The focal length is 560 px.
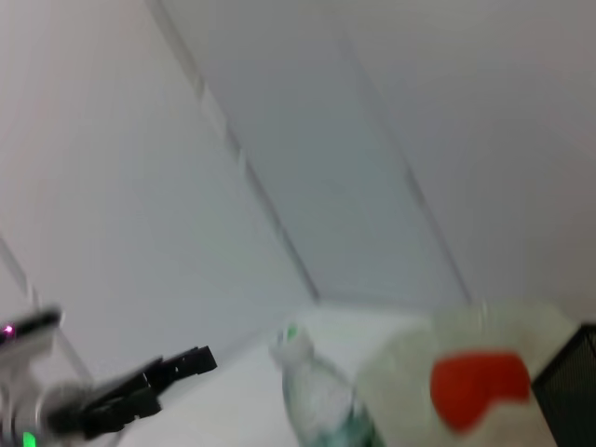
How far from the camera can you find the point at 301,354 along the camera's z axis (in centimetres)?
44.3

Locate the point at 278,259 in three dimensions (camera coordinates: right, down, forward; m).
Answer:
(-0.046, 0.062, 1.012)

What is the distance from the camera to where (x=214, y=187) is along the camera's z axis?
961mm

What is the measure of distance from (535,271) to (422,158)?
0.553ft

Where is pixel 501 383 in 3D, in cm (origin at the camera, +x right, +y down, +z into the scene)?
(16.3, 13.1, 47.2)

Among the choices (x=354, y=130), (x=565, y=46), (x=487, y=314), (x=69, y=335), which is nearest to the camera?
(x=565, y=46)

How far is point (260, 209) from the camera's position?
990 mm

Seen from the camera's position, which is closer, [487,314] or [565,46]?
[565,46]

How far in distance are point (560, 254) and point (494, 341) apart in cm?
10.8

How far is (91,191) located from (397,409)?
57.7cm

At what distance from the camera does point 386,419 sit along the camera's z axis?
53.8cm

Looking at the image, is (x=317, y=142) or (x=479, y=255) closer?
(x=479, y=255)

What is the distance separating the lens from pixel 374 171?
710 millimetres

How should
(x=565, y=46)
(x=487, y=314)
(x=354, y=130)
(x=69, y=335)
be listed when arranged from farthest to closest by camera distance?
(x=69, y=335)
(x=354, y=130)
(x=487, y=314)
(x=565, y=46)

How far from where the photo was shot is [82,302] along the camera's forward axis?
868 millimetres

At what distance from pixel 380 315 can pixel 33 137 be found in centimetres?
57.4

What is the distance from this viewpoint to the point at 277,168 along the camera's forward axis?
899mm

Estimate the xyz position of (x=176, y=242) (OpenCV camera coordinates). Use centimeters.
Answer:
(-21.1, 2.9, 93.1)

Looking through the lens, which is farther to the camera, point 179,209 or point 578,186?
point 179,209

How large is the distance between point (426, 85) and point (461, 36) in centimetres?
6.8

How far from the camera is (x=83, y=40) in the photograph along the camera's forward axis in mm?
870

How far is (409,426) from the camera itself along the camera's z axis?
1.737 feet

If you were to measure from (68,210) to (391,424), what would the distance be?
583 millimetres
